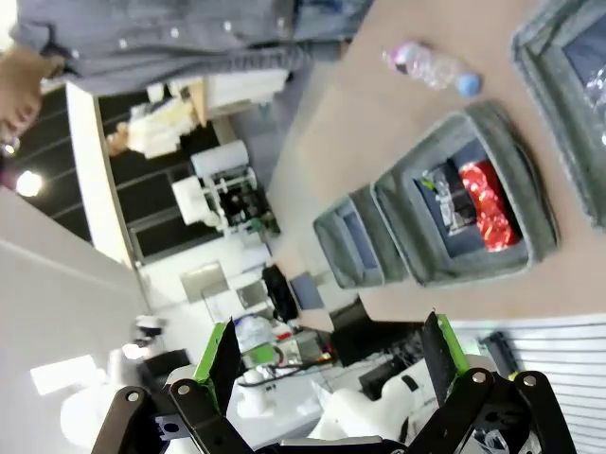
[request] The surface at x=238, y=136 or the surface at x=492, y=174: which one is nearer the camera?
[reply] surface at x=492, y=174
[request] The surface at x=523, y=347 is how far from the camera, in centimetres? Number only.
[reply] 65.5
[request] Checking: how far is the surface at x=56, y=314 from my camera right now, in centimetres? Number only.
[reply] 241.2
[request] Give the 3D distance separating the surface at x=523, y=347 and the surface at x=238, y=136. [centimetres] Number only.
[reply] 606.2
